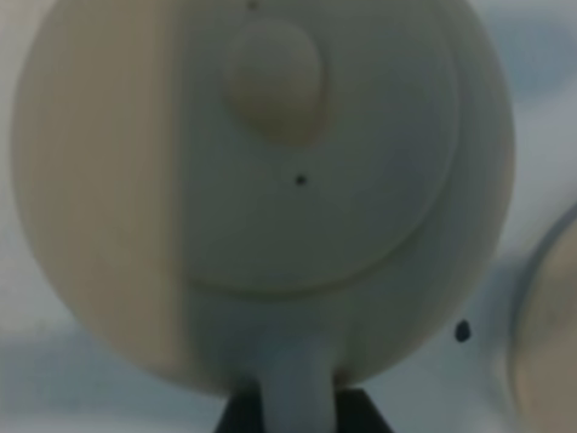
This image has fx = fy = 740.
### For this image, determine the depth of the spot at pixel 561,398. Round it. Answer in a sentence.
The spot at pixel 561,398 sits 0.29 m from the camera.

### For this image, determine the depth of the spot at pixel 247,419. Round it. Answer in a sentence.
The spot at pixel 247,419 sits 0.10 m from the camera.

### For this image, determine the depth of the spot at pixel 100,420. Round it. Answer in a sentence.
The spot at pixel 100,420 sits 0.23 m from the camera.

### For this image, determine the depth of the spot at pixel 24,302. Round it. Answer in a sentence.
The spot at pixel 24,302 sits 0.21 m from the camera.

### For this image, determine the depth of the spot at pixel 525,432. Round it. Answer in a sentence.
The spot at pixel 525,432 sits 0.30 m from the camera.

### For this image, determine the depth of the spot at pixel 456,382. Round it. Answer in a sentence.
The spot at pixel 456,382 sits 0.28 m from the camera.

